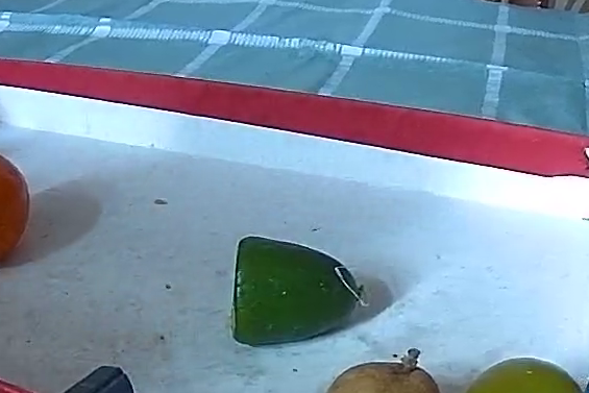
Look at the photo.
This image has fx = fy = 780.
Q1. What does the green chunk at (295, 294) measure across?
A1. 4.0 centimetres

Q2. What distance is the green chunk at (295, 294) from the camera at?
A2. 22.3 centimetres

